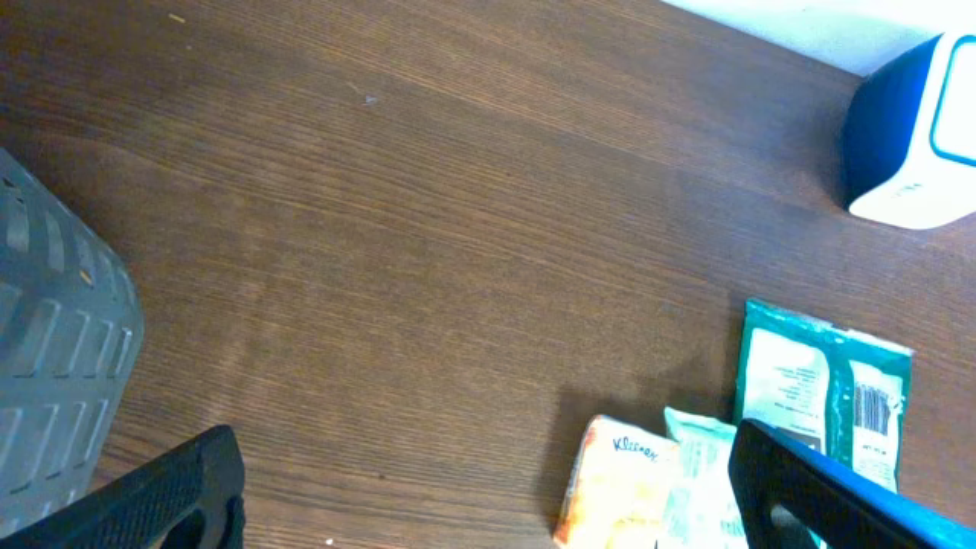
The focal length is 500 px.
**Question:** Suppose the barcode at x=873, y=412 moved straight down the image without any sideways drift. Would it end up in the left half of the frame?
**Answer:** No

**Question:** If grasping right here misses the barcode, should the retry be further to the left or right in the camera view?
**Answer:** Right

